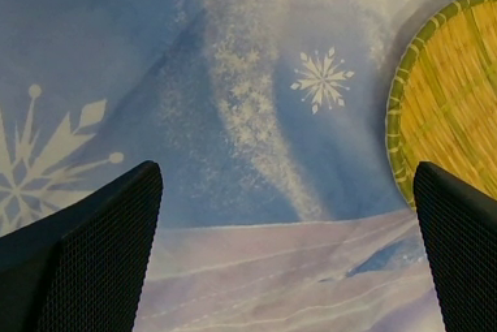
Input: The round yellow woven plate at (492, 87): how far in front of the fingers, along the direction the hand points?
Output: approx. 6.5 in
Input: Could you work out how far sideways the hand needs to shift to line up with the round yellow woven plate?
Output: right by 5.7 in
